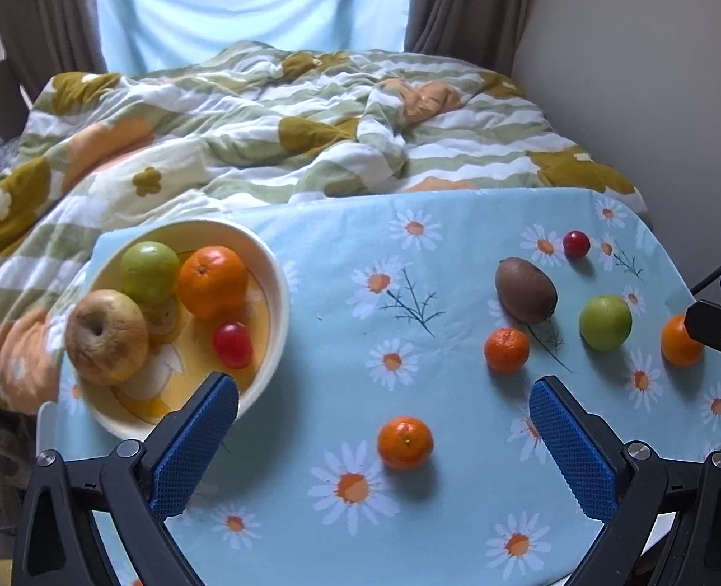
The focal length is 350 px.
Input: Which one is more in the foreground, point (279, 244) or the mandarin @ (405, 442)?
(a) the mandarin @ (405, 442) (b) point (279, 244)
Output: (a) the mandarin @ (405, 442)
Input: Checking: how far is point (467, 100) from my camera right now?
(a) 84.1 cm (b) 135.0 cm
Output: (a) 84.1 cm
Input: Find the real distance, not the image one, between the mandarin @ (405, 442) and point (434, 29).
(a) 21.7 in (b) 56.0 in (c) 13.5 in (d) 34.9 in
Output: (b) 56.0 in
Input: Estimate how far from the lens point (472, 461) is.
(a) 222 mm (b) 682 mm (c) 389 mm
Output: (a) 222 mm
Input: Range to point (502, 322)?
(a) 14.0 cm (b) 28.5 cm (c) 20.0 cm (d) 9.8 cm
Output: (b) 28.5 cm
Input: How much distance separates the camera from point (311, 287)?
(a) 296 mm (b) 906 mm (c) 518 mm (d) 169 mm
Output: (a) 296 mm
